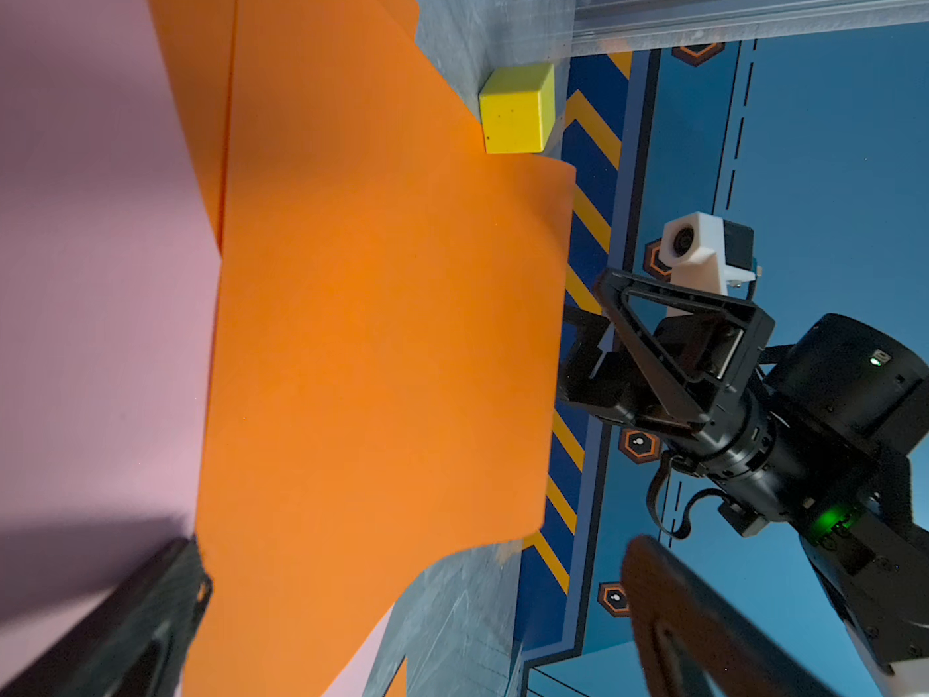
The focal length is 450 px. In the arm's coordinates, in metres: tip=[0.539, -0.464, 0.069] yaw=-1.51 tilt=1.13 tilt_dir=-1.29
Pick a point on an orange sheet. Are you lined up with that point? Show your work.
Orange sheet: at (395, 245)
Spot straight below the gripper: (257, 498)
Offset right in the picture ~ 0.069 m
Offset up in the picture ~ 0.052 m
Picture right, in the arm's axes = (cos(yaw), sin(yaw)) = (cos(-1.51), sin(-1.51)) = (0.061, -0.998)
Picture up, in the arm's axes = (-sin(yaw), cos(yaw)) = (0.998, 0.061)
Move = offset right * picture right + offset up * picture up = 0.069 * (0.061, -0.998) + 0.052 * (0.998, 0.061) = (0.056, -0.066) m
Target = tip + move = (0.539, -0.464) + (0.056, -0.066) = (0.595, -0.530) m
Distance to move = sqrt(0.056**2 + (-0.066)**2) = 0.087 m
Lined up (within 0.02 m)? 0.087 >= 0.02, so no
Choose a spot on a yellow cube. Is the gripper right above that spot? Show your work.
Yellow cube: at (518, 105)
Spot straight below the gripper: (257, 498)
Offset right in the picture ~ 0.154 m
Offset up in the picture ~ 0.105 m
Picture right, in the arm's axes = (cos(yaw), sin(yaw)) = (cos(-1.51), sin(-1.51)) = (0.061, -0.998)
Picture up, in the arm's axes = (-sin(yaw), cos(yaw)) = (0.998, 0.061)
Move = offset right * picture right + offset up * picture up = 0.154 * (0.061, -0.998) + 0.105 * (0.998, 0.061) = (0.114, -0.147) m
Target = tip + move = (0.539, -0.464) + (0.114, -0.147) = (0.653, -0.611) m
Distance to move = sqrt(0.114**2 + (-0.147)**2) = 0.186 m
Lined up (within 0.02 m)? 0.186 >= 0.02, so no
